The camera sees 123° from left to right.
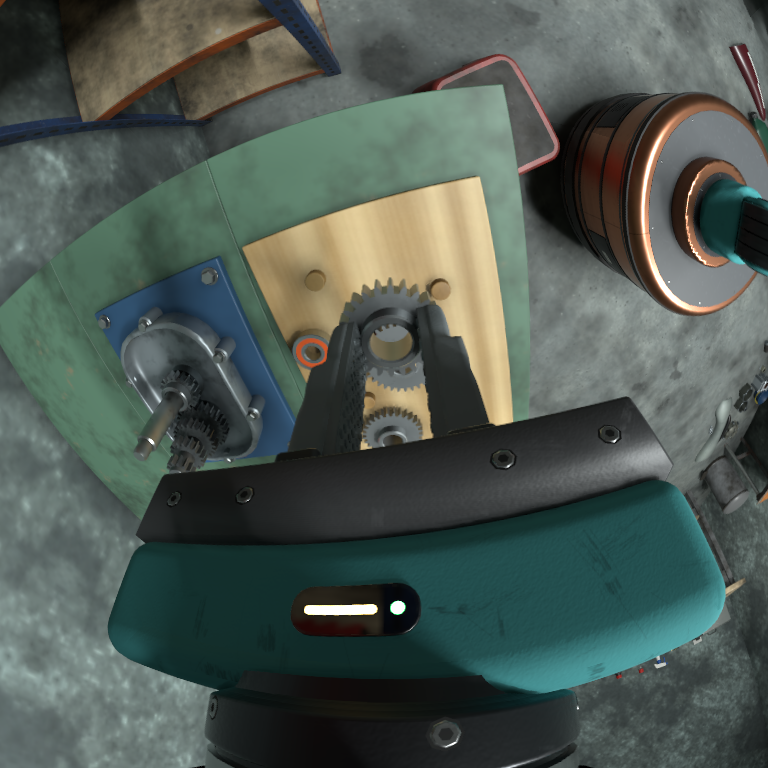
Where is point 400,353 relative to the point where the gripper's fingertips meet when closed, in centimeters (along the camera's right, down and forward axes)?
(0.4, 0.8, 0.2)

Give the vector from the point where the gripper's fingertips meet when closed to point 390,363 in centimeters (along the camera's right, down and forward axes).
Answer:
(0.0, 1.3, 0.0)

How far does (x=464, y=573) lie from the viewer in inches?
1.72

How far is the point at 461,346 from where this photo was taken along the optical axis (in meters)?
0.11

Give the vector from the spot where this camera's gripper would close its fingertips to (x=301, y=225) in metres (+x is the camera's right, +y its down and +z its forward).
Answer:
(-0.057, -0.082, 0.062)

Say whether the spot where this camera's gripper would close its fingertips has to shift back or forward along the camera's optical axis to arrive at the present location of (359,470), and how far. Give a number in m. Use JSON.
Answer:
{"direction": "back", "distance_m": 0.086}

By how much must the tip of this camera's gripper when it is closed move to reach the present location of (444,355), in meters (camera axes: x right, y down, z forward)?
(0.016, 0.013, -0.042)

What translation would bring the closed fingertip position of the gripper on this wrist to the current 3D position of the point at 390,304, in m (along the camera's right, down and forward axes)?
(0.000, -0.011, -0.008)

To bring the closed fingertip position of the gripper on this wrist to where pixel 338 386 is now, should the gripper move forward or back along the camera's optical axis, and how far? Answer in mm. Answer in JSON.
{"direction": "back", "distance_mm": 39}

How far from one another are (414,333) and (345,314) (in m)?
0.03

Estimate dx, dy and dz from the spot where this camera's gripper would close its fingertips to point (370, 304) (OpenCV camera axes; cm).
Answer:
(-0.8, -1.1, -0.8)

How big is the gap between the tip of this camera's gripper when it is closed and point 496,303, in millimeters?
128

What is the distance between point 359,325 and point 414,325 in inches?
0.95

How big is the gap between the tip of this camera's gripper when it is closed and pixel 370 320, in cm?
1.4

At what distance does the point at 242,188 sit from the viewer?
202 millimetres

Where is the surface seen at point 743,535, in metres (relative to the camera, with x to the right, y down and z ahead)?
(2.729, 1.150, 1.535)

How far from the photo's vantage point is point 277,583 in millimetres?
48

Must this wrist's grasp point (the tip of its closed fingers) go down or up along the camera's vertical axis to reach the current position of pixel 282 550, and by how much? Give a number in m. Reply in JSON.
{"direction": "down", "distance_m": 0.050}

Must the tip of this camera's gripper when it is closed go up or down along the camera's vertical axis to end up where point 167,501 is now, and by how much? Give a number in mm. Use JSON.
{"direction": "down", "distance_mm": 49}

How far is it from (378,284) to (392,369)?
1.58 inches
